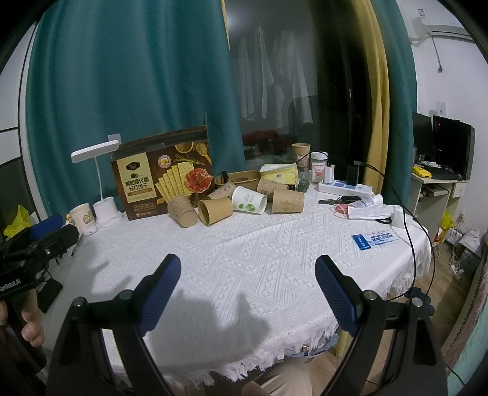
the brown paper cup at (212,210) max extent = 10.1 cm.
width of the brown paper cup at (212,210) in scene = 6.0 cm.
d(the brown paper cup at (212,210), the desk lamp at (107,213)) = 43.1 cm.
farther from lens, the brown paper cup at (212,210) or the desk lamp at (107,213) = The desk lamp.
